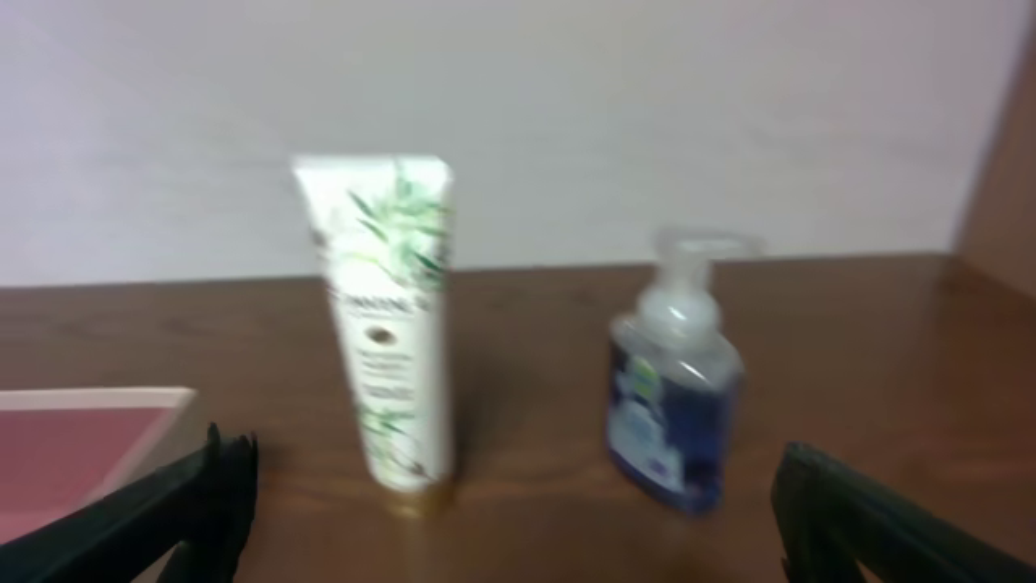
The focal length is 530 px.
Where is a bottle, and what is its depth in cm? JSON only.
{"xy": [677, 371], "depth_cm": 27.9}
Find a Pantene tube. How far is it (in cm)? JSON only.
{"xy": [376, 196], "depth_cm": 24.4}
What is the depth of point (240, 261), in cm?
63.3
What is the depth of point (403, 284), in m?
0.26
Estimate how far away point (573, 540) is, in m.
0.30
